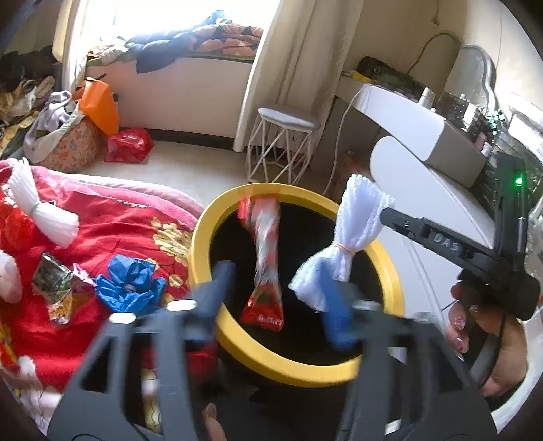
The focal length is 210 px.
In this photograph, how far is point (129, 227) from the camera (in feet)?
0.70

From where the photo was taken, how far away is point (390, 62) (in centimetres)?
94.3

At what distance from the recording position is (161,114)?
4.041 feet

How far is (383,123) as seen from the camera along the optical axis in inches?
24.87

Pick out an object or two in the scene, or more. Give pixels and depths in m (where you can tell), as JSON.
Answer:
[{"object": "white stool", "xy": [281, 146]}, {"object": "red blanket", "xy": [112, 224], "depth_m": 0.206}, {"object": "blue crumpled paper", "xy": [129, 285], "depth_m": 0.150}, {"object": "red snack wrapper", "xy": [264, 268]}, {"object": "yellow-rimmed black bin", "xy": [237, 342], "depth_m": 0.129}, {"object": "white foam net", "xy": [342, 247]}]

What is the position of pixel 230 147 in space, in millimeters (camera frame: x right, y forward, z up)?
(-301, 1460, 503)

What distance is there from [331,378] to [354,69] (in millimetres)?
1483

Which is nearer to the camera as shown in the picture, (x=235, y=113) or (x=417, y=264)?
(x=417, y=264)

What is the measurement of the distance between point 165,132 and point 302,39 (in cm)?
114.5

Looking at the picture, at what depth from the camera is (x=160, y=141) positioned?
1378 mm

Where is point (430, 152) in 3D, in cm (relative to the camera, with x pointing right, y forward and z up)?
(41.8, 41.5, 16.7)

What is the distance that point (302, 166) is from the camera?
4.004 feet

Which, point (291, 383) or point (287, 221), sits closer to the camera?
point (291, 383)

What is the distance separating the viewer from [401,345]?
0.198 feet

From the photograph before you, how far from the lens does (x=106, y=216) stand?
0.21 meters

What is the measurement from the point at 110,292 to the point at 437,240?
0.857 feet

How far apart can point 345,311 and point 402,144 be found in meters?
0.66
